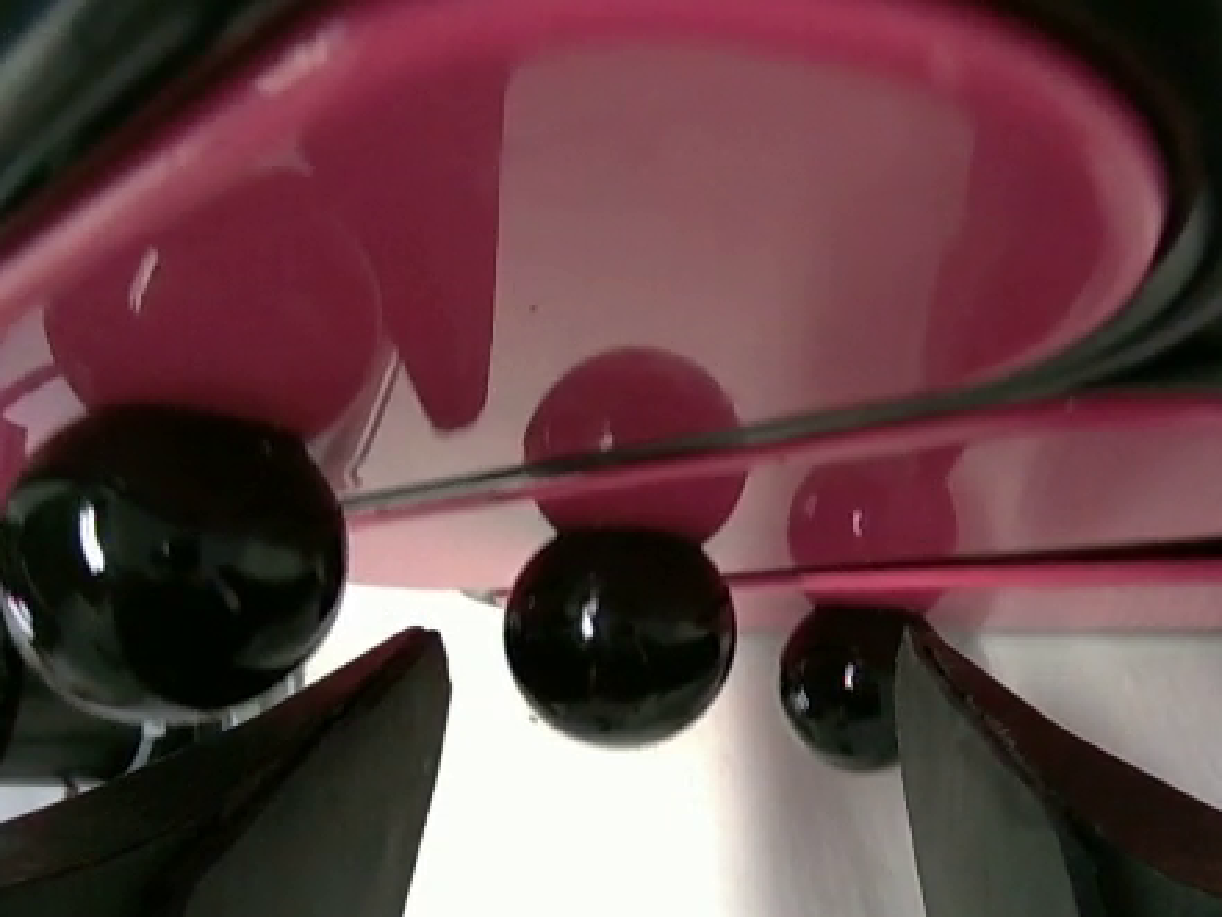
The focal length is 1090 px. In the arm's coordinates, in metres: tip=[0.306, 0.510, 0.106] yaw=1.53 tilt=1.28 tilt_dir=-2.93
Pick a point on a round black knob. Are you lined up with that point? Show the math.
Round black knob: pixel (170, 541)
Where the gripper would land if lowered vertically: (669, 657)
Gap right in the picture ≈ 0.008 m (measured parallel to the ground, though from here the point appears left of the landing spot)
Gap up in the picture ≈ -0.003 m
Picture right, in the arm's axes = (cos(yaw), sin(yaw)) = (cos(1.53), sin(1.53)) = (0.041, 0.999)
Picture up, in the arm's axes = (-sin(yaw), cos(yaw)) = (-0.999, 0.041)
Move = gap right × picture right + gap up × picture up = 0.008 × (0.041, 0.999) + (-0.003) × (-0.999, 0.041) = (0.003, 0.008) m
Goal = tip + move = (0.306, 0.510) + (0.003, 0.008) = (0.309, 0.518) m
Length of the move = √(0.003² + 0.008²) = 0.009 m
Lined up (within 0.02 m)? 0.009 < 0.02, so yes
